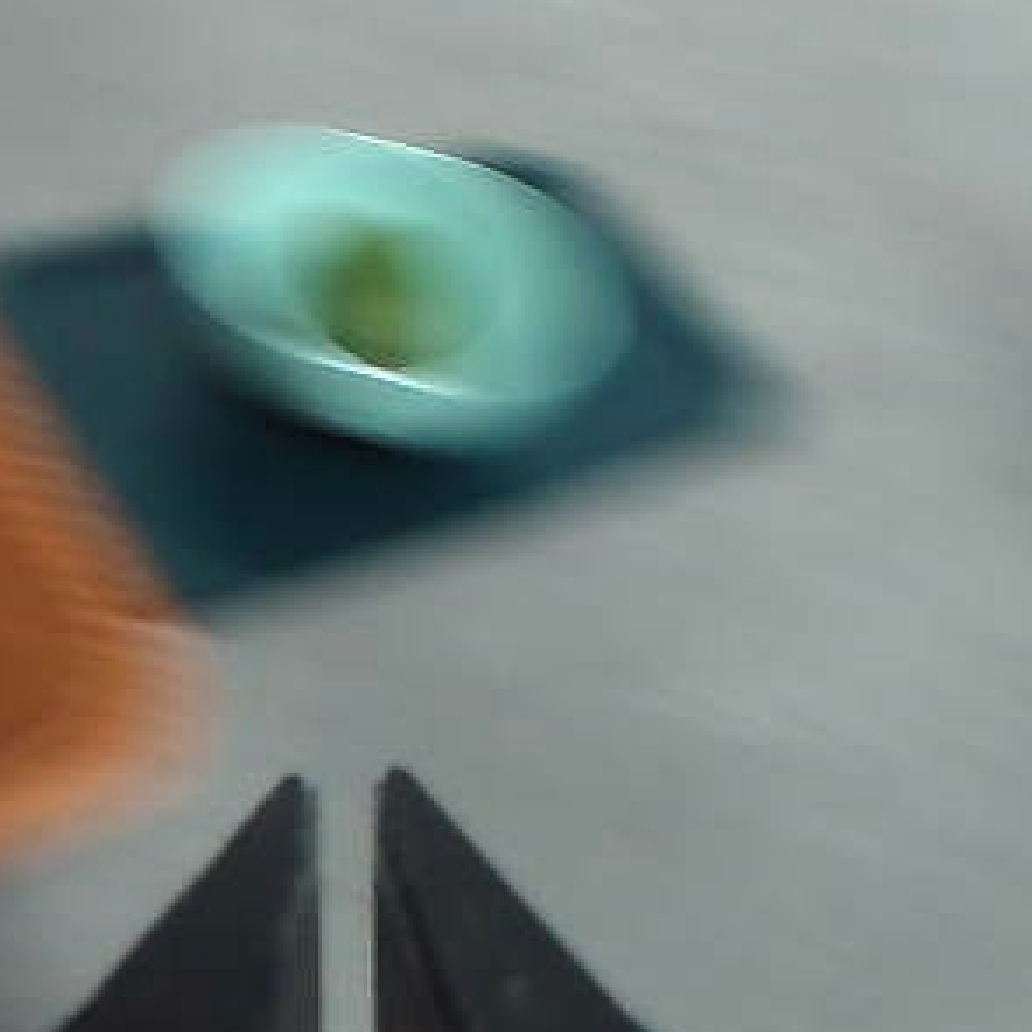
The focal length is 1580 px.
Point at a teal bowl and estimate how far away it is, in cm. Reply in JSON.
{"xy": [505, 281], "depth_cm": 54.5}
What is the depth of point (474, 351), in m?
0.529
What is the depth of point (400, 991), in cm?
10.3
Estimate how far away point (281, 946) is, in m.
0.094
